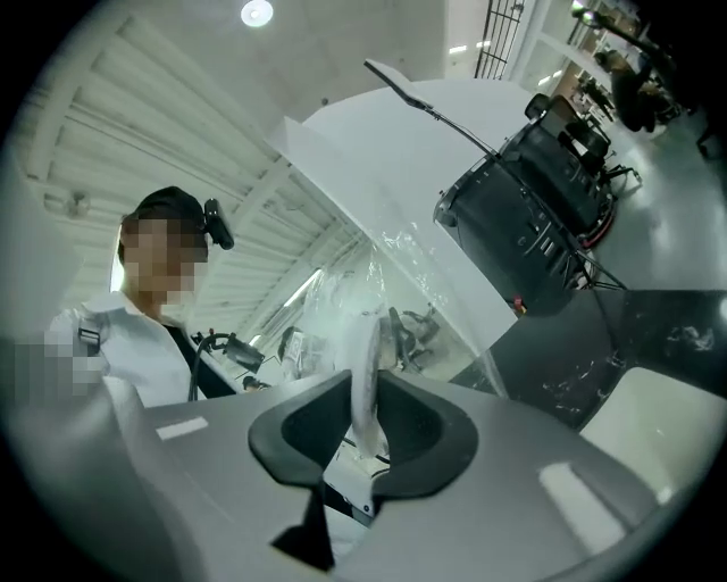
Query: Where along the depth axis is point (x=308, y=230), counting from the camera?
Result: around 272.2 centimeters
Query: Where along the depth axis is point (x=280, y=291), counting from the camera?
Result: around 327.6 centimeters
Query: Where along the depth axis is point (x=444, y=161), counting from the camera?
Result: around 104.8 centimeters
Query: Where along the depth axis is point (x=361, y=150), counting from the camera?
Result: around 115.7 centimeters
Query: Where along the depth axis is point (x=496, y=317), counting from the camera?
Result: around 63.5 centimeters
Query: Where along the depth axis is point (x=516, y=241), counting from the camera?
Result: around 72.1 centimeters
